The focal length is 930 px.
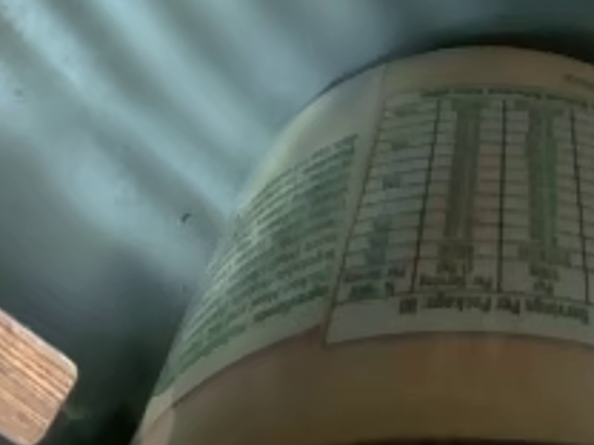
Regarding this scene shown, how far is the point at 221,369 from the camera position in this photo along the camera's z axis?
0.257 feet

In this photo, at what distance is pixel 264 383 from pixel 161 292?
0.225 feet

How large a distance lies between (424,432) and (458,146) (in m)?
0.033

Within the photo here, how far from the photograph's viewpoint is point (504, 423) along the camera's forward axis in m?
0.064

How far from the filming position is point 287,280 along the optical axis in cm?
8.3

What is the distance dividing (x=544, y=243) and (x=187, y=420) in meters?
0.032

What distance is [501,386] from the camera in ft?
0.217

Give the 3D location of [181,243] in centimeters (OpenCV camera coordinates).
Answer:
(-1.5, 0.3, 13.5)

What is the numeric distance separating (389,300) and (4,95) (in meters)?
0.071

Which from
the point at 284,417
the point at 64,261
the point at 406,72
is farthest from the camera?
the point at 64,261

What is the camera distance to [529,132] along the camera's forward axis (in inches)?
3.53

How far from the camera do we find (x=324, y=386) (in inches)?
2.75

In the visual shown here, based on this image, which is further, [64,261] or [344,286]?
[64,261]

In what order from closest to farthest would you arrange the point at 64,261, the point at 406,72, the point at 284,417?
the point at 284,417, the point at 406,72, the point at 64,261

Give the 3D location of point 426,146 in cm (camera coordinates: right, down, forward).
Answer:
(1.3, -0.7, 9.0)

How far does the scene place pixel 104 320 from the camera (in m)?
0.145

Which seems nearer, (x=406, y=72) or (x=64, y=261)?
(x=406, y=72)

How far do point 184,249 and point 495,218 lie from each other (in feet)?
0.210

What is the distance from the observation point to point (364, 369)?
70mm

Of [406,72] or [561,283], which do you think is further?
[406,72]

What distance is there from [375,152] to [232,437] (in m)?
0.033

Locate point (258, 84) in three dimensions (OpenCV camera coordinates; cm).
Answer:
(-0.4, -1.7, 11.8)

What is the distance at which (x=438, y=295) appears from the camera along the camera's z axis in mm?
74
